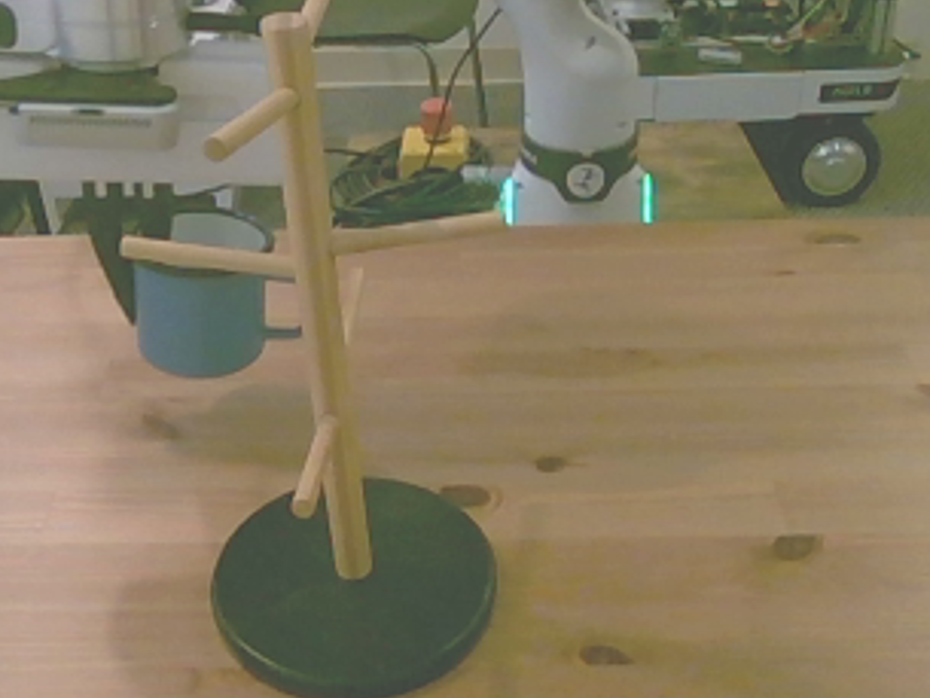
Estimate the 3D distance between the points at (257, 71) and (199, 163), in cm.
6.5
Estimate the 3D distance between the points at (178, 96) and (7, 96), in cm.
9.4
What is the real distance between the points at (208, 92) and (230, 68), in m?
0.020
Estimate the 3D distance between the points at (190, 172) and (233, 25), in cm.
8.7
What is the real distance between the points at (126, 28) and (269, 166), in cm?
11.1
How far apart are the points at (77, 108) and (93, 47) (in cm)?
5.6
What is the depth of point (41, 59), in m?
0.634
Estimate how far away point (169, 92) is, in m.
0.655
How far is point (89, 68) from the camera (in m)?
0.632
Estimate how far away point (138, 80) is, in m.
0.640
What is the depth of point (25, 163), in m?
0.672
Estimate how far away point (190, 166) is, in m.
0.673
